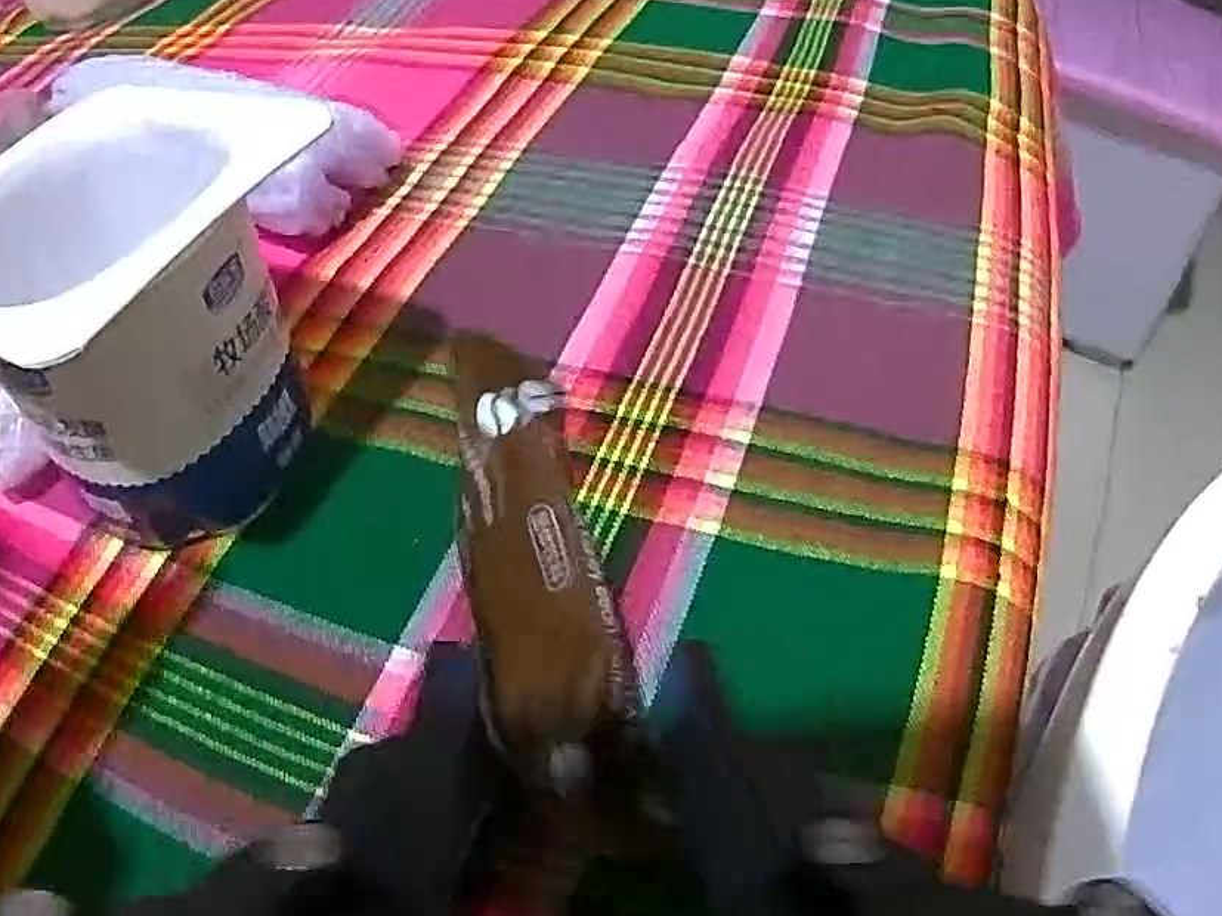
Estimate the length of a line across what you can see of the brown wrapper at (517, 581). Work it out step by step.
Real size ≈ 1.8 cm
Opposite edges: (468, 590), (600, 567)
Size in the image = √((600 − 468)² + (590 − 567)²) = 134 px
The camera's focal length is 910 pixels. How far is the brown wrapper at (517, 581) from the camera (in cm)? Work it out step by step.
Depth = focal length × real size ÷ size in the image = 910 × 1.8 ÷ 134 = 12.2 cm
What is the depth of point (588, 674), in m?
0.11
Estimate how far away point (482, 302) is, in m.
0.18
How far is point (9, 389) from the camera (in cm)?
12.0
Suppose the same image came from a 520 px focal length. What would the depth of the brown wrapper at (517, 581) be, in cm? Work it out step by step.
Depth = focal length × real size ÷ size in the image = 520 × 1.8 ÷ 134 = 7.0 cm
